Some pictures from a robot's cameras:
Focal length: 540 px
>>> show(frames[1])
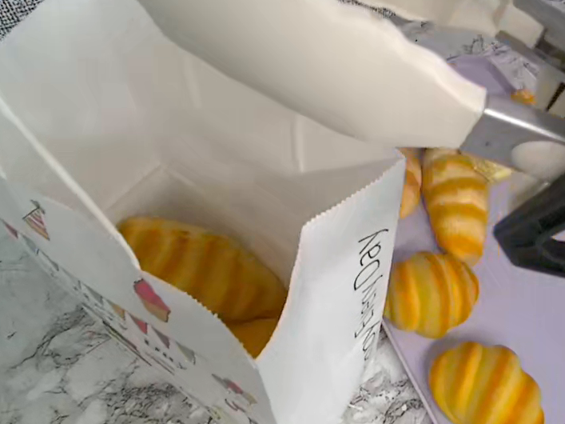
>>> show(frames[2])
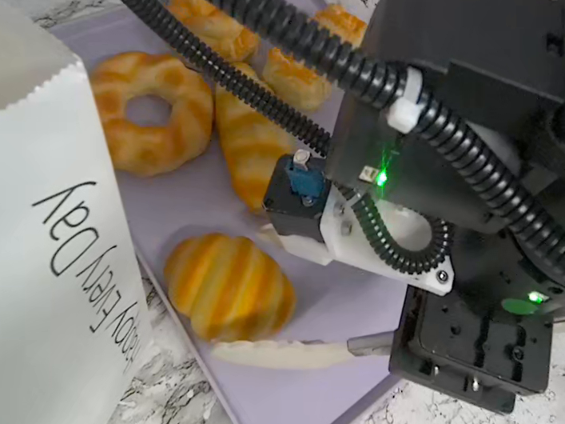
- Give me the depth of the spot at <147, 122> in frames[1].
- 393mm.
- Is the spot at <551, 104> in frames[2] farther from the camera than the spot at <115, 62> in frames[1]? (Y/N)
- N.
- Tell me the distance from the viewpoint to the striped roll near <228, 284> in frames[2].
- 369mm.
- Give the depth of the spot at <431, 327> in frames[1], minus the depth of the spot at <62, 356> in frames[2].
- 202mm.
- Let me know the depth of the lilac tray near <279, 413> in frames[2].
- 373mm.
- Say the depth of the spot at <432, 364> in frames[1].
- 438mm.
